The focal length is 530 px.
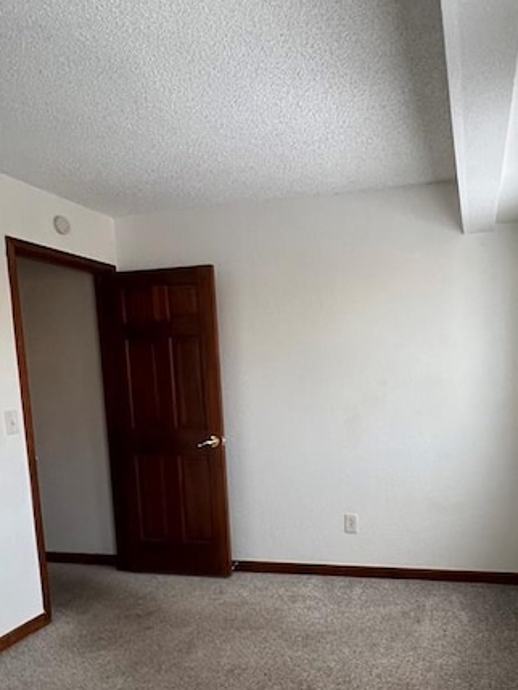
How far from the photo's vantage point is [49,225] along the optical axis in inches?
138

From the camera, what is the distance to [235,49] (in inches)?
78.1

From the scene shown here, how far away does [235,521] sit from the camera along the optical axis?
12.0 ft

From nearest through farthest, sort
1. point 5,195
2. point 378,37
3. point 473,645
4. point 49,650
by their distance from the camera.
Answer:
point 378,37 < point 473,645 < point 49,650 < point 5,195

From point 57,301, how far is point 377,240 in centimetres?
234

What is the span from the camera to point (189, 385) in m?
3.67

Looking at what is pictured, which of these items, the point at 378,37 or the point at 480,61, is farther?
the point at 378,37

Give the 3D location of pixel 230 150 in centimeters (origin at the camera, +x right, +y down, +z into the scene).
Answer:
(-9, -90, 285)

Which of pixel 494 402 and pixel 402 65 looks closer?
pixel 402 65

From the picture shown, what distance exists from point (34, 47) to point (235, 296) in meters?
1.86

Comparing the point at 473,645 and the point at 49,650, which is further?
the point at 49,650

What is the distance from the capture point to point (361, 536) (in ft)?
10.8

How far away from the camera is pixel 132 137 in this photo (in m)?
2.74

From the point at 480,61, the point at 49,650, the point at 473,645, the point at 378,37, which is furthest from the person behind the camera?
the point at 49,650

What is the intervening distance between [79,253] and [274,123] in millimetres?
1711

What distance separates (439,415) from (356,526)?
93 centimetres

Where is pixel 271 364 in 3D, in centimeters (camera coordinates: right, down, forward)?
(11, 17, 360)

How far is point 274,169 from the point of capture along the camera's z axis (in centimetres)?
311

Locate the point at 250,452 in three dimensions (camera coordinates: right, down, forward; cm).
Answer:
(-3, 78, 364)

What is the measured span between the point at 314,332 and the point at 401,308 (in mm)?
582

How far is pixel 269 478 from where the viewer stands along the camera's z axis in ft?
11.7

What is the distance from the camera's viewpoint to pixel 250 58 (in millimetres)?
2043

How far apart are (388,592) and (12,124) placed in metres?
3.04
